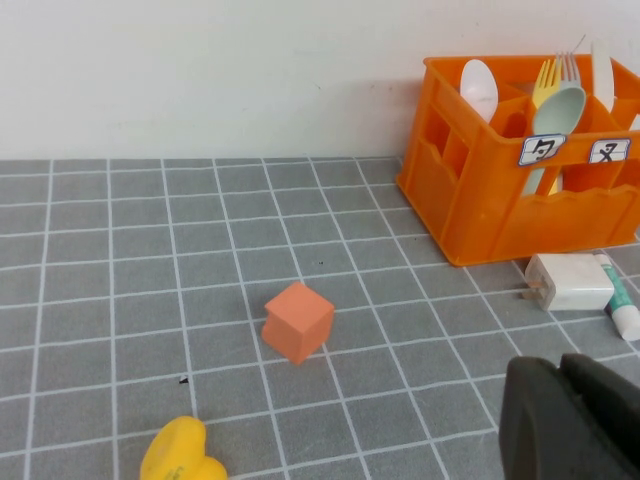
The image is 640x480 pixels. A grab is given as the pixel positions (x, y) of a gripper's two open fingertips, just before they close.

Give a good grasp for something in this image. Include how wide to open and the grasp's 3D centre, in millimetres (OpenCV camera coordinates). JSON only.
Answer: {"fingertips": [[254, 305], [337, 361]], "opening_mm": 82, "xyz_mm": [-17, 64, 461]}

